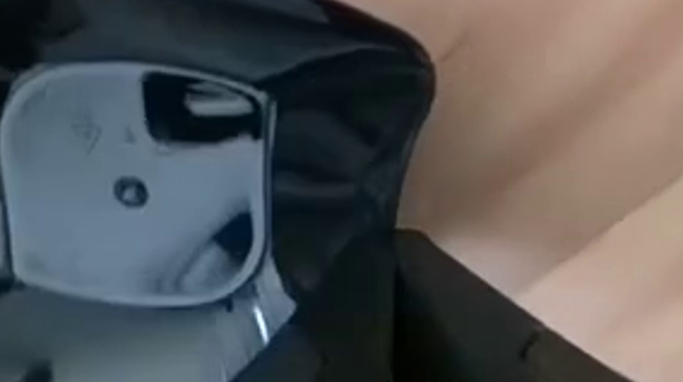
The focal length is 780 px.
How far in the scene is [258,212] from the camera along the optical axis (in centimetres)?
12.0

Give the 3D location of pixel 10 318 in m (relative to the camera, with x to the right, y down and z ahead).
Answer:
(-0.055, 0.021, 0.129)

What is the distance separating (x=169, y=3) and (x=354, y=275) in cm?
4.4

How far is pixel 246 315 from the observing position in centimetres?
12.7

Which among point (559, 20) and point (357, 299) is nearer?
point (357, 299)

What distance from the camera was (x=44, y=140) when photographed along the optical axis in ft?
0.388

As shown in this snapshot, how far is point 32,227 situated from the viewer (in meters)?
0.126

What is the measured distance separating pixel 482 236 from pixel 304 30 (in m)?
0.041

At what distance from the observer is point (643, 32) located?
3.95 inches

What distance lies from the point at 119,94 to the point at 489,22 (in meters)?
0.054

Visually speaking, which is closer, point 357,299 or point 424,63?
point 357,299

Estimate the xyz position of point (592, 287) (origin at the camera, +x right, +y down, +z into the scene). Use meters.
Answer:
(0.036, 0.014, 0.114)

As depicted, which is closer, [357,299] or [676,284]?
[357,299]

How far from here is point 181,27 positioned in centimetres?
10.5

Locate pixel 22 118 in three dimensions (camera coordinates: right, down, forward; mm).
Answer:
(-48, -11, 116)

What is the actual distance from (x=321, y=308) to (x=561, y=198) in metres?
0.047

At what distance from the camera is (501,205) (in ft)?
0.378

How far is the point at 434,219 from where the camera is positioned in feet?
0.393

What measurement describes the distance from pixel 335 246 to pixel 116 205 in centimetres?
3.5

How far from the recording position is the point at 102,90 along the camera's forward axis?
113 millimetres

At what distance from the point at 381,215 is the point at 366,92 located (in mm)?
19
